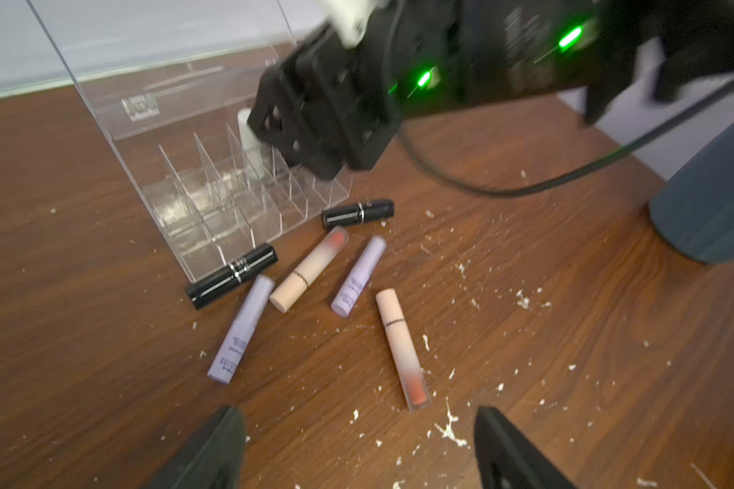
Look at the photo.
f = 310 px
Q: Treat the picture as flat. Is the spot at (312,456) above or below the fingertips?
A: The spot at (312,456) appears below the fingertips in the picture.
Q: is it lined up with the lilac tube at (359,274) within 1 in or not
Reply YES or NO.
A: NO
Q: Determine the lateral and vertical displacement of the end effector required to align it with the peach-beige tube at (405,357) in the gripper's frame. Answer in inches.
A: Move 1.6 in right and 4.3 in down.
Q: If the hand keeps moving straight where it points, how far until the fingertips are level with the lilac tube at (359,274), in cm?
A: The lilac tube at (359,274) is 17.4 cm ahead.
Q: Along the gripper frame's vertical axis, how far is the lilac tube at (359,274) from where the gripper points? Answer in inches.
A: Move 2.7 in down.
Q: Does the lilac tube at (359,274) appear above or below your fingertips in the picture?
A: In the picture, the lilac tube at (359,274) is above the fingertips.
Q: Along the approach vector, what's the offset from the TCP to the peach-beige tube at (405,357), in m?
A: That'd be 0.123 m.
